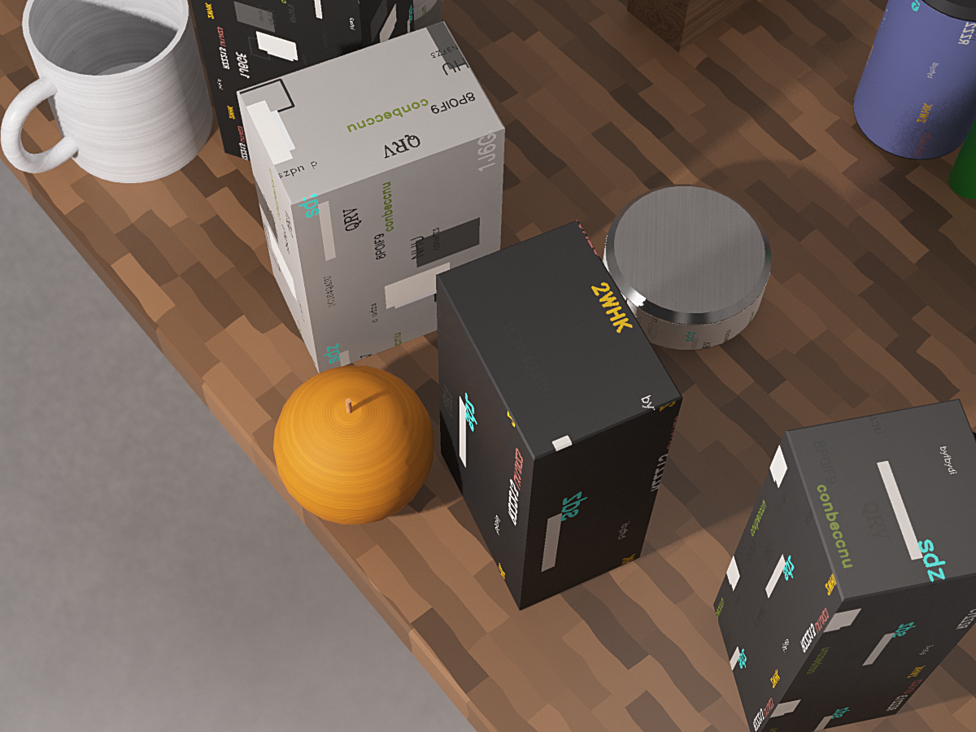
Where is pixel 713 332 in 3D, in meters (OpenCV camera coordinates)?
(0.114, -0.017, 0.783)

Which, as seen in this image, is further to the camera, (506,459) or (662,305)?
(662,305)

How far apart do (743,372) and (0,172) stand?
1.254 meters

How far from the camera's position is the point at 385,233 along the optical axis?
706mm

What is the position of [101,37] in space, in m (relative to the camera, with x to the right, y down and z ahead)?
(-0.213, -0.181, 0.855)

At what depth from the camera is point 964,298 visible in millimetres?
818

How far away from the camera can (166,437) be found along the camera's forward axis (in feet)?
5.412

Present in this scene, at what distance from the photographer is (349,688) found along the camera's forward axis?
4.994ft

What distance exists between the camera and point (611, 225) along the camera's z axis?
2.624 feet

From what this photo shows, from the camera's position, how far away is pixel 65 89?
2.565ft

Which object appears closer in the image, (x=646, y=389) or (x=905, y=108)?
(x=646, y=389)

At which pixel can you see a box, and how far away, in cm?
(551, 411), 59.4 cm

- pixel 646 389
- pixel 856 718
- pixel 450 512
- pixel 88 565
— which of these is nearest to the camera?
pixel 646 389

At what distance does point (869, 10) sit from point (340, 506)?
1.473 feet

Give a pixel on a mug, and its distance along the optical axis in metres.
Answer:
(118,109), 0.790 metres

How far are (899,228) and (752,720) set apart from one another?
11.50 inches

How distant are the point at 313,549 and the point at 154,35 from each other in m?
0.821

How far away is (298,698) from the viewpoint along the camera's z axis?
151.7 cm

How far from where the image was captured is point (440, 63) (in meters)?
0.693
